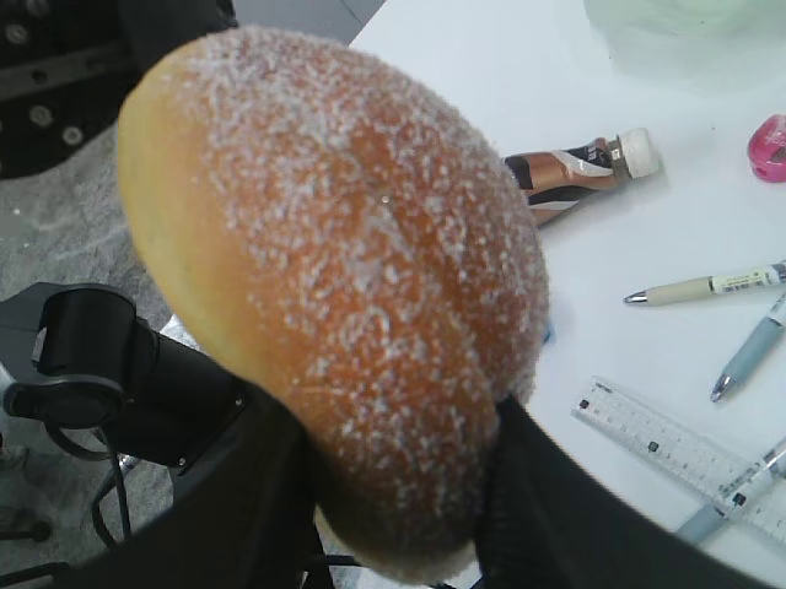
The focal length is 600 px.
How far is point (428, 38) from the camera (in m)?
0.69
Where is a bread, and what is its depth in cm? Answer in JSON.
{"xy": [337, 236], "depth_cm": 8.5}
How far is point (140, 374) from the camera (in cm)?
46.6
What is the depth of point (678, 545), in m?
0.07
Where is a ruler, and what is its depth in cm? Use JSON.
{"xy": [696, 463], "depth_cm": 33.3}
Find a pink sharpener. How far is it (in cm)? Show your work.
Pixel: (768, 141)
Edge pixels: (766, 120), (766, 180)
Span in the image = 180 - 120 = 60 px
Real span ≈ 3.8 cm
Depth = focal length * real span / span in the image = 600 * 3.8 / 60 = 38.0 cm
